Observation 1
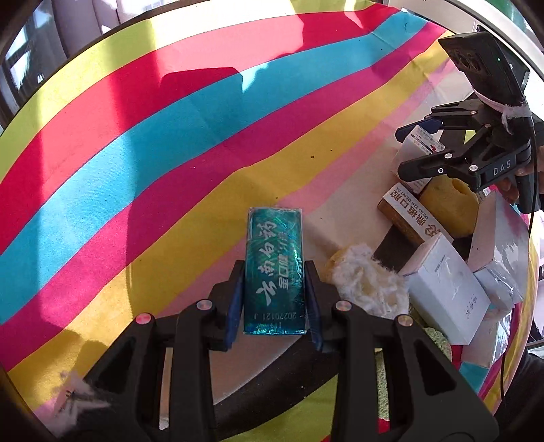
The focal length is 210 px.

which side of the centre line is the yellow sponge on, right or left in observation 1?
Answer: Right
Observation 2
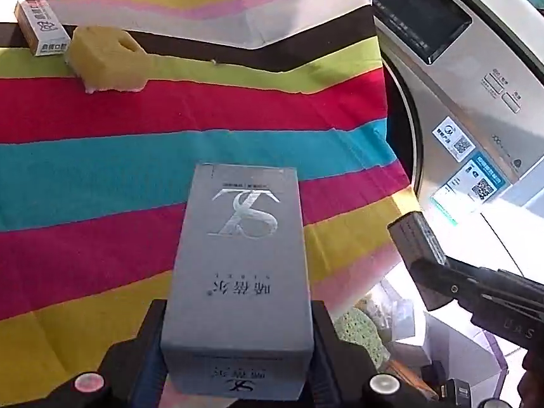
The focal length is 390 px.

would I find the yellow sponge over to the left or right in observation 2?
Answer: Left
